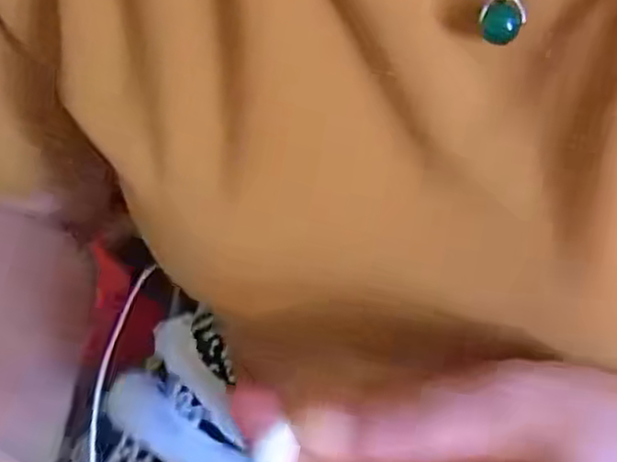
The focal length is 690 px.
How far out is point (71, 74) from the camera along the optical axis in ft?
0.720

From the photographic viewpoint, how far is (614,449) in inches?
6.68

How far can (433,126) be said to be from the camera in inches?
7.62

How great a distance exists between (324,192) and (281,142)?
0.019 metres

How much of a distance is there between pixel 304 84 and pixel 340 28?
19 mm

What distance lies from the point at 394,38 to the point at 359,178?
0.138 ft

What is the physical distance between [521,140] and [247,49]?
0.081 meters

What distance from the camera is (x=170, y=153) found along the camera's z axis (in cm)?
21.9

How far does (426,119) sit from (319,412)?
8.6cm

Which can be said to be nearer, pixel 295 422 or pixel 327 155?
pixel 295 422

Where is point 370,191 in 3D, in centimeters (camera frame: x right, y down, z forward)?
(1.9, -1.2, 20.7)

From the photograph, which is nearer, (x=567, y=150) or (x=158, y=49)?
(x=567, y=150)

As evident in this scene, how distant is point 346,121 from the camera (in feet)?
0.663

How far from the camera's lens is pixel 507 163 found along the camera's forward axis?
0.188 metres

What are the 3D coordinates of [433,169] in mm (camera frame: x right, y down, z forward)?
(37, -18, 198)

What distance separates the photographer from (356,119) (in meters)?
0.201

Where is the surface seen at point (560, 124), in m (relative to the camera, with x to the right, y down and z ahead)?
(0.067, -0.029, 0.177)

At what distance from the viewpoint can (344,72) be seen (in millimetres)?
197

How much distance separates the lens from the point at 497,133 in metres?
0.186

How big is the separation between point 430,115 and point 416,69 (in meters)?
0.013
